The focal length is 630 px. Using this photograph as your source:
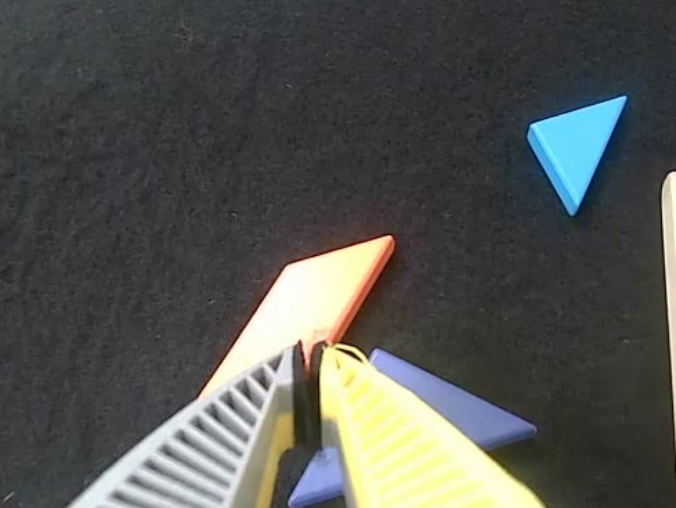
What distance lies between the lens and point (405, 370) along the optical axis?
172mm

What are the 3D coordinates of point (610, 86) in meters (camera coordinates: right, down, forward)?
(0.094, -0.058, 0.219)

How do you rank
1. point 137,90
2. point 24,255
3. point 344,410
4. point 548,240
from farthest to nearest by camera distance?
point 137,90, point 24,255, point 548,240, point 344,410

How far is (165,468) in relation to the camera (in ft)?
0.302

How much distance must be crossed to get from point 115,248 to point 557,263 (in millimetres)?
146

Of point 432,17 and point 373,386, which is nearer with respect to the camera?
point 373,386

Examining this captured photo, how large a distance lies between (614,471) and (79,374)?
0.519ft

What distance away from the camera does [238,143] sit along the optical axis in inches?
9.06

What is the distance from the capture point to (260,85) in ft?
0.796

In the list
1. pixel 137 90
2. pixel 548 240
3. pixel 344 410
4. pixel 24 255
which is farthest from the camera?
pixel 137 90

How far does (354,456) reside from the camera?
101mm

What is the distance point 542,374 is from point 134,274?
133 mm

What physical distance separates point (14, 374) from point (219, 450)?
0.450 feet

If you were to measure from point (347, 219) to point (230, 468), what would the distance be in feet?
0.404

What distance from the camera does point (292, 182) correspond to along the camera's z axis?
8.62 inches

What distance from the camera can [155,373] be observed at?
19.4 centimetres

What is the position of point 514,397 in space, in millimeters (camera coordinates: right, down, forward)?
(49, 40, 174)

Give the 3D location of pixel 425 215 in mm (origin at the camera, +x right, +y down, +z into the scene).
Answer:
(28, -13, 205)

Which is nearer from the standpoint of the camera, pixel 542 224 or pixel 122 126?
pixel 542 224

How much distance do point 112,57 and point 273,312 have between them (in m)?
0.141

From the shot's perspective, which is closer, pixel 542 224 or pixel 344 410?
pixel 344 410

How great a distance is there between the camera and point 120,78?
10.03 inches

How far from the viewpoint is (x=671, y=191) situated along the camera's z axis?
0.621 ft
